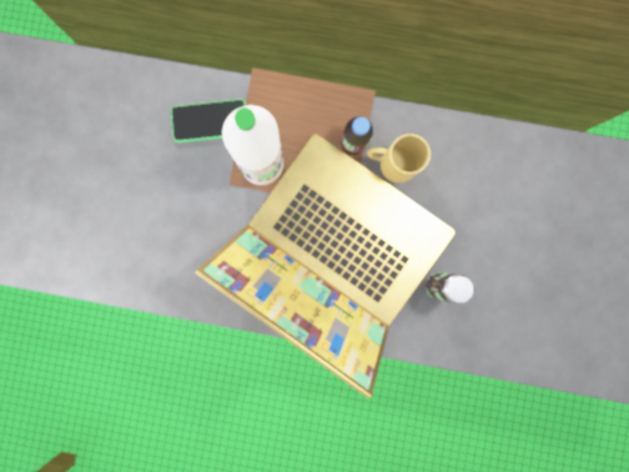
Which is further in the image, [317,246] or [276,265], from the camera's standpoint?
[317,246]

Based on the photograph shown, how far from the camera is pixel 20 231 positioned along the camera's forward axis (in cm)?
96.6

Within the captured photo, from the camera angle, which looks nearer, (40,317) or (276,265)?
(276,265)

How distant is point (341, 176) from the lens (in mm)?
979

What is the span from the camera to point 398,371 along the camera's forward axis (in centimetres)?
191.1

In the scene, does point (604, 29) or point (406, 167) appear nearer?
point (406, 167)

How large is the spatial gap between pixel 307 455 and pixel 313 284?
1.229m

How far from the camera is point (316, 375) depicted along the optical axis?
1.899 metres

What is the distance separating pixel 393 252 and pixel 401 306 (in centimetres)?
10.9

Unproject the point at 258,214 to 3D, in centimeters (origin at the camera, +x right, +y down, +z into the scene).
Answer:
(-11.4, -4.4, 97.0)

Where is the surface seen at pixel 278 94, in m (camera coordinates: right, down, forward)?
(-0.075, -0.294, 0.998)

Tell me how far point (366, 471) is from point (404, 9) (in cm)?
164.0

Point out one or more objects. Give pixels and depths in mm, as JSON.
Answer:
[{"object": "phone", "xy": [202, 120], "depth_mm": 981}, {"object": "mug", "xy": [403, 156], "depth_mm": 997}, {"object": "bottle", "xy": [357, 135], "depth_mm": 895}, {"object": "can", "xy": [451, 287], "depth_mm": 853}]

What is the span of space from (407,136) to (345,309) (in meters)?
0.346

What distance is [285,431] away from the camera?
1882 millimetres

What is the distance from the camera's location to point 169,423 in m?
1.868

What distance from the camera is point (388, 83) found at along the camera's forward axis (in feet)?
5.596

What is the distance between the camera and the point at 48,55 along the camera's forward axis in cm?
98.9
